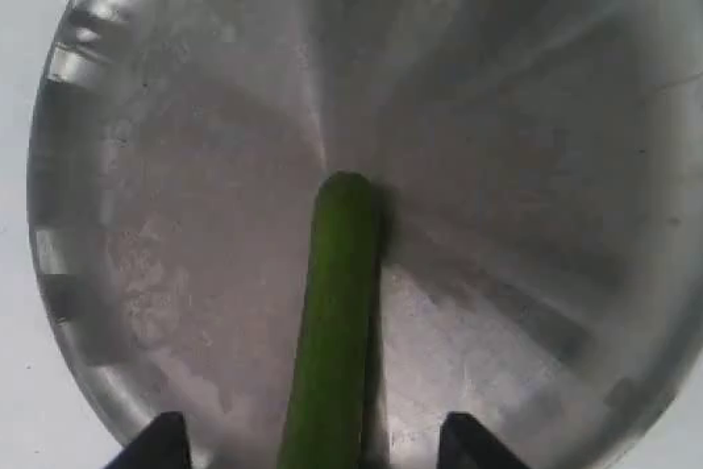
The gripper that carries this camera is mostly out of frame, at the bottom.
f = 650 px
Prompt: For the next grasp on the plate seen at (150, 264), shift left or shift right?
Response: Left.

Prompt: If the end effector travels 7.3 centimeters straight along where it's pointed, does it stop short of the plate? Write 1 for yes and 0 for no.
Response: 1

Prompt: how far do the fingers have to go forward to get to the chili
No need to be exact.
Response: Approx. 8 centimeters.

